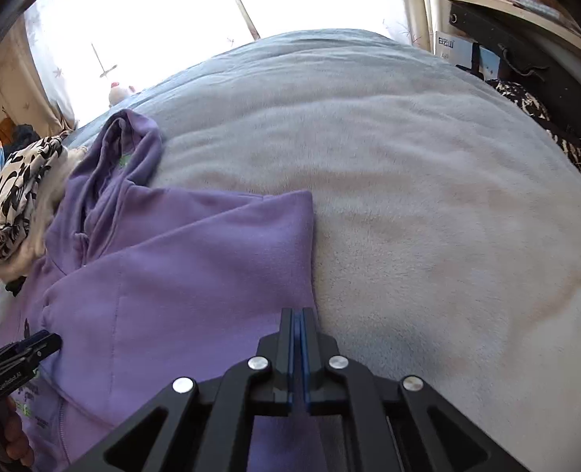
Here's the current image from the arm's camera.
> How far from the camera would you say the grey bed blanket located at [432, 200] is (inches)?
6.9 in
